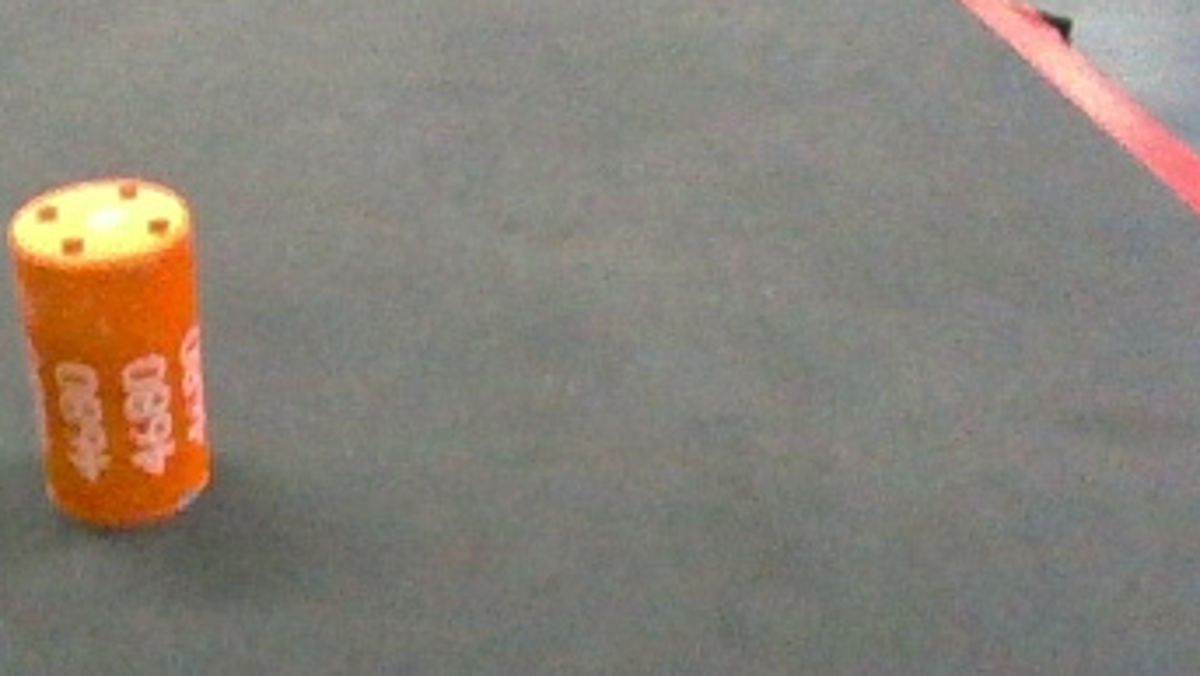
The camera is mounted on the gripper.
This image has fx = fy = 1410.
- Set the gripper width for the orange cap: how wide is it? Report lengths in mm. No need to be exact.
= 42
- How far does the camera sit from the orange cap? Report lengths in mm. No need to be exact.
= 347
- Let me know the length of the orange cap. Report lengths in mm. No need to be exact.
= 92
